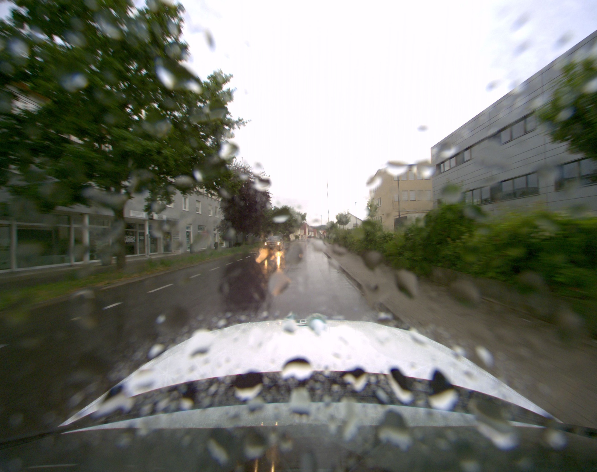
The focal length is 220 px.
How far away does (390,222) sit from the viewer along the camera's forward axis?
121ft

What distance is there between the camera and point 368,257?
12.8m

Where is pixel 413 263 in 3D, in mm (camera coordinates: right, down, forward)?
(3592, 925, 7227)

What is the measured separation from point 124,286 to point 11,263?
9.86 meters

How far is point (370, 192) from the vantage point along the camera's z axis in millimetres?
47800

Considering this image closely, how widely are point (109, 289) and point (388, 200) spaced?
3745 cm

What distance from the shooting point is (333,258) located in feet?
45.6

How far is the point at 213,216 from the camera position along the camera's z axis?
3050 centimetres

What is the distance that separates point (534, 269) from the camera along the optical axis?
3688mm

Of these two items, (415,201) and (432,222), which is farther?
(415,201)

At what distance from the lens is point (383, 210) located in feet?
131

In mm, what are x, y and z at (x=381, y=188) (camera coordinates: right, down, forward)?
(14422, -8365, 40870)

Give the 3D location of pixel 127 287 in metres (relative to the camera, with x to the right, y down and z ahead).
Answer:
(-5.31, 1.59, 6.79)

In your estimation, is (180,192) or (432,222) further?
(180,192)

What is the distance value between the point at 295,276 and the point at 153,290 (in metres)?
4.38

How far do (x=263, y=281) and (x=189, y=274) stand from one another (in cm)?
346

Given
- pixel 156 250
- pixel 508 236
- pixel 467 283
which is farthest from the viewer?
pixel 156 250

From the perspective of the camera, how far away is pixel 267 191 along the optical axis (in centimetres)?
2596

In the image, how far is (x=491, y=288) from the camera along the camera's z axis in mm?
4373

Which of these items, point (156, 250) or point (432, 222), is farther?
point (156, 250)

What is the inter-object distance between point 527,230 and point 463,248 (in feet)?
5.74

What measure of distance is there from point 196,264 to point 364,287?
9471mm

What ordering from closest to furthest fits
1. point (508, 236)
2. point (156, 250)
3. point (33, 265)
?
point (508, 236) < point (33, 265) < point (156, 250)
